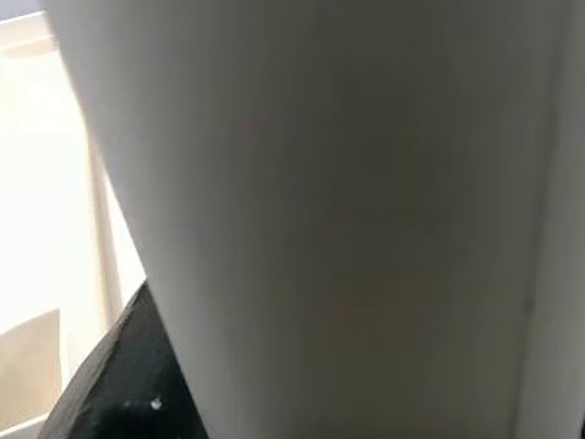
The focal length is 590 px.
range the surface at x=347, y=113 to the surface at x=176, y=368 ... 3 centimetres
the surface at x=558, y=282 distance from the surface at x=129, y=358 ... 5 centimetres
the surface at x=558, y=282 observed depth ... 6 centimetres
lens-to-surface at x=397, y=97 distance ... 5 centimetres
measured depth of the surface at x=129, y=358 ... 6 centimetres
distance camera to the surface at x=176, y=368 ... 6 centimetres
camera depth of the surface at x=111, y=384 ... 6 centimetres
